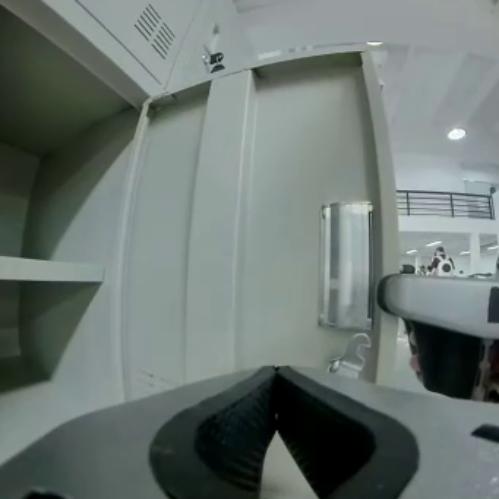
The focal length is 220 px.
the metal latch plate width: 3.3 cm
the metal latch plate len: 8.7 cm
